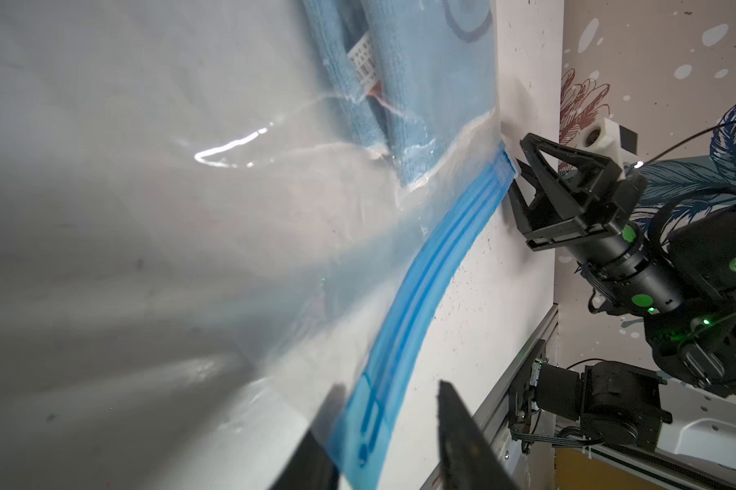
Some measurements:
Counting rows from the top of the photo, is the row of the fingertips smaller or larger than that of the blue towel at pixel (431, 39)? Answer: larger
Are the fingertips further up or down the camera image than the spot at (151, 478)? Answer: up
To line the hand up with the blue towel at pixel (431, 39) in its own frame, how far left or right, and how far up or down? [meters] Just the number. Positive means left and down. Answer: [-0.021, -0.111]
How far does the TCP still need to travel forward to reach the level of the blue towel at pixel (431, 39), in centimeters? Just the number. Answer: 11.2
